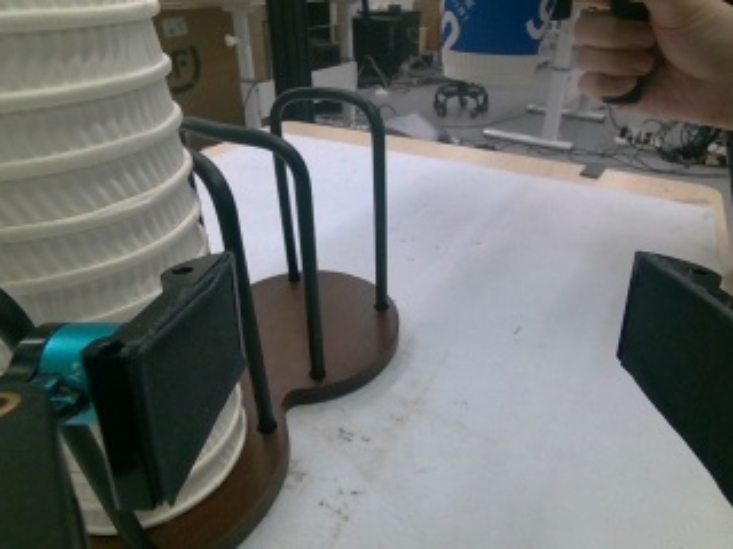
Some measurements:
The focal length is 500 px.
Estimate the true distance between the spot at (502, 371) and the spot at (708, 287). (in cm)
That's roughly 19.1 cm.
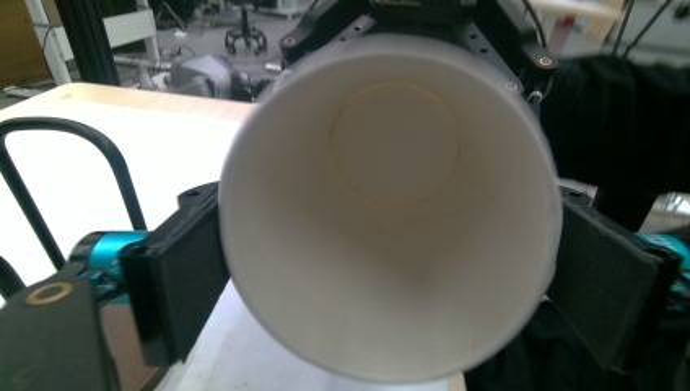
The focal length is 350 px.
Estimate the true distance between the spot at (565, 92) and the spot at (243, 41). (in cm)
That's roughly 333.9 cm.
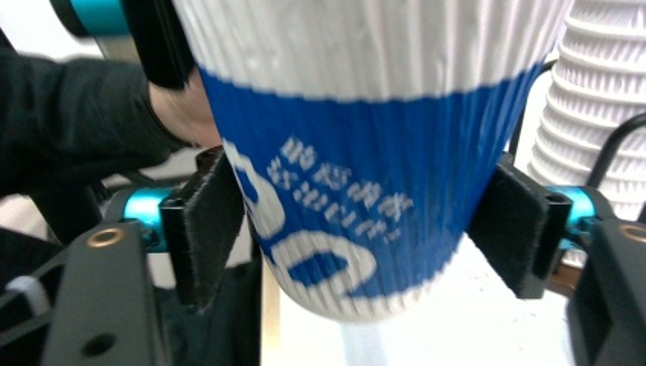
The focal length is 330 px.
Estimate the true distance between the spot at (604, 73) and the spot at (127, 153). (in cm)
That's roughly 35.9 cm.
